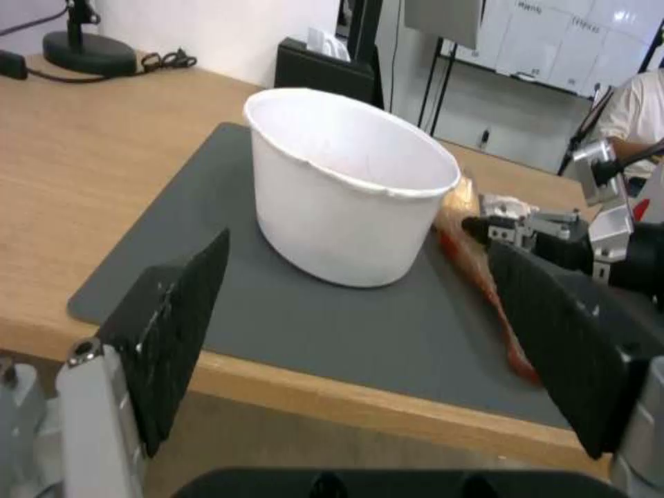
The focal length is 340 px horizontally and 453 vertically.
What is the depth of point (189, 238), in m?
0.323
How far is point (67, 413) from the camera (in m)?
0.062
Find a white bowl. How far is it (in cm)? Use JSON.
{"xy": [351, 220], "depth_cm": 28.3}
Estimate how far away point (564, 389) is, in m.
0.088
